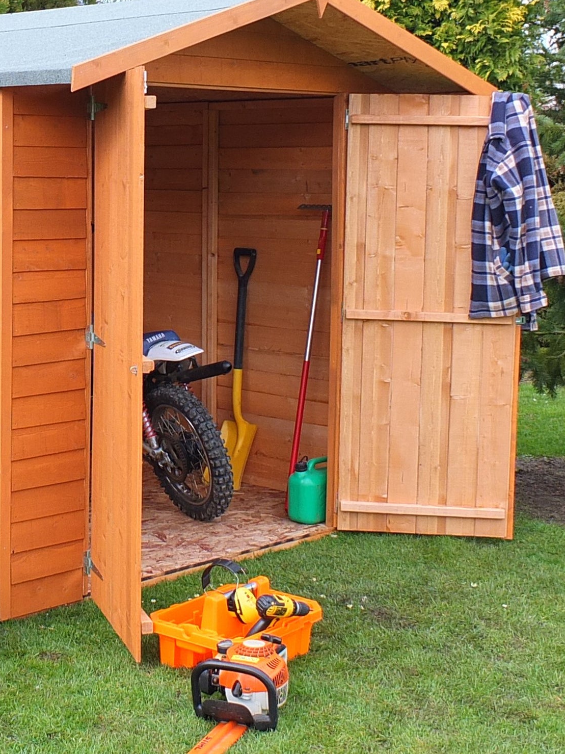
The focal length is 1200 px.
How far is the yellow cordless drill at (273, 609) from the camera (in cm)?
414.8
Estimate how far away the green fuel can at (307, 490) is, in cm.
594.1
